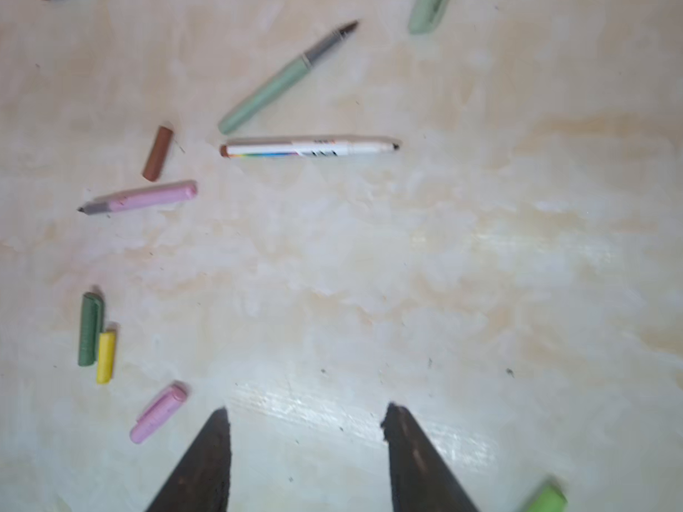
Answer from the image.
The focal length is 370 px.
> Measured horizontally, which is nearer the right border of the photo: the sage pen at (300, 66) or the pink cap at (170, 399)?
The sage pen
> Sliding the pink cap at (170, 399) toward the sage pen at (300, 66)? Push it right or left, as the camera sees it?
Right
